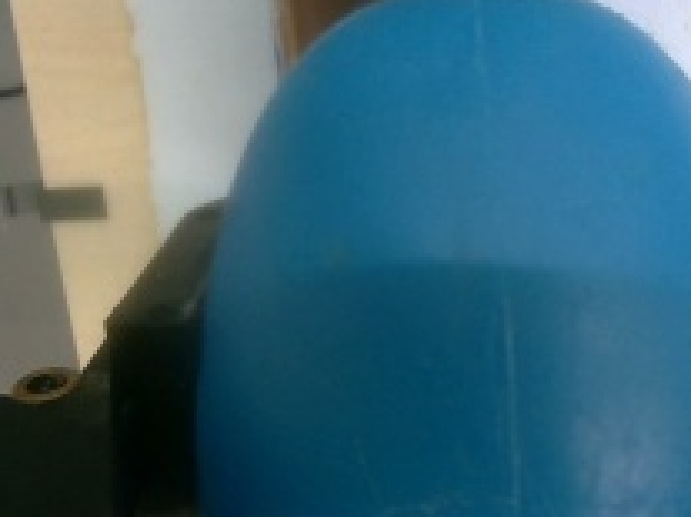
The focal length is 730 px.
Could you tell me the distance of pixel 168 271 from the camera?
86mm

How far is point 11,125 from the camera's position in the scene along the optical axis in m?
1.141

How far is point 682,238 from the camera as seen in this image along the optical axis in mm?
69

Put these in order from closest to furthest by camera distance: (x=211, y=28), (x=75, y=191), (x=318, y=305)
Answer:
(x=318, y=305) < (x=211, y=28) < (x=75, y=191)

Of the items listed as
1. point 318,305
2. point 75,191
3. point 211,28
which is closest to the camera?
point 318,305

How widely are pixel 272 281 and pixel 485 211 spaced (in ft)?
0.072

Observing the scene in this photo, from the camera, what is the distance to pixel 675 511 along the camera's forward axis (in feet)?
0.199

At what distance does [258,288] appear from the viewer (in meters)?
0.074

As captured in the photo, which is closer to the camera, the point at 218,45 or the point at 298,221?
the point at 298,221

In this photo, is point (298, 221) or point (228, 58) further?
point (228, 58)

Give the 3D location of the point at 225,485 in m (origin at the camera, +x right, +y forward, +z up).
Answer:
(-0.011, 0.071, -0.022)

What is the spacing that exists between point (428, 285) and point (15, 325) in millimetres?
1316

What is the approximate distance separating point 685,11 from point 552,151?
1.144 feet

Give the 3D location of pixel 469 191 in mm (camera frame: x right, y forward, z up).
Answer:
(12, 69, 6)

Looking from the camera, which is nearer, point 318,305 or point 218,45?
point 318,305

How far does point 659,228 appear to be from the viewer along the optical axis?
6.9 cm

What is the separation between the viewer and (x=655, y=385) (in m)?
0.063

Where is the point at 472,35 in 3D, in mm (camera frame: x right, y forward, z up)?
(14, 80, 25)

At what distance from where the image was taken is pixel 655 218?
69 mm

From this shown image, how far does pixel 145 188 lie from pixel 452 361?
1.368ft

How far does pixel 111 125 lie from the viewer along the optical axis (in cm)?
44.7
